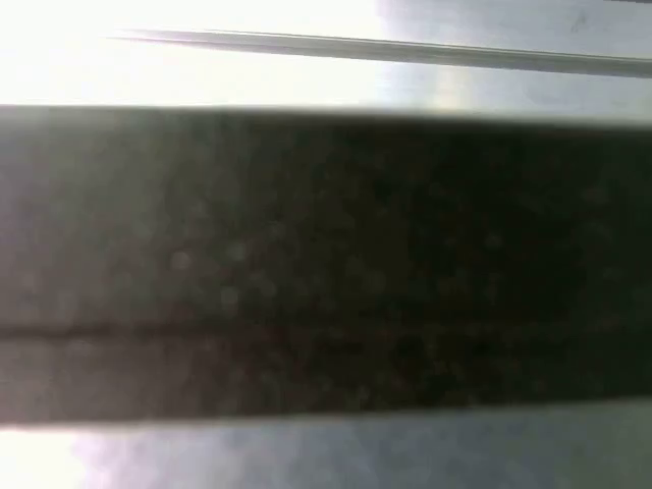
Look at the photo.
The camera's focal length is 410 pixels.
**Question:** how far is it the point at 198,82 to the point at 165,46
Give it in cm. Digits only.
**Answer:** 2.3

**Question:** Is it more than 30 centimetres from the camera to the point at 165,46? Return a boolean.
**Answer:** False

**Question:** If I'm looking through this camera, how far away is the point at 616,59? Give it in cm. Digits only.
**Answer:** 21.9

**Question:** Can you tell how far the point at 217,40 is from the camera? Give it in cm. Digits only.
**Answer:** 19.4

**Question:** Say the depth of the point at 581,29. Give it in cm. Digits only.
**Answer:** 21.6

**Question:** Measure the straight-line distance from the point at 225,71 to the point at 217,40. Give it in cm. Digits only.
**Answer:** 1.5

**Question:** More than 10 centimetres between the camera and the point at 205,69? Return a boolean.
**Answer:** True

**Question:** Distance from camera to the point at 225,71: does it exceed 26 centimetres? Return a boolean.
**Answer:** False

